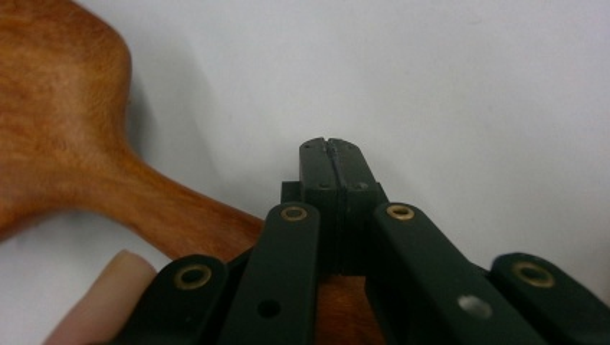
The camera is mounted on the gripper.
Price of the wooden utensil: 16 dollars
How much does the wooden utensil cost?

16 dollars

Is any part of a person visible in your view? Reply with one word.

Yes

Along the viewing direction, how far away is point x=522, y=107 in meters?

0.123 m.

Can you see whether point x=366, y=291 or point x=284, y=92 is farther from the camera?

Point x=284, y=92.

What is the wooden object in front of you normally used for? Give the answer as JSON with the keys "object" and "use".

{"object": "wooden utensil", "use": "stirring, turning or serving food"}

What's the distance to the handle seen at x=180, y=216 from the camera position in meters?

0.084 m.

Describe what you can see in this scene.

A brown wooden utensil, which looks like a spoon or spatula, lies across the left and lower part of a plain white surface. My black gripper is in front of it with its jaws closed or nearly closed over the handle. A fingertip is visible near the lower left.

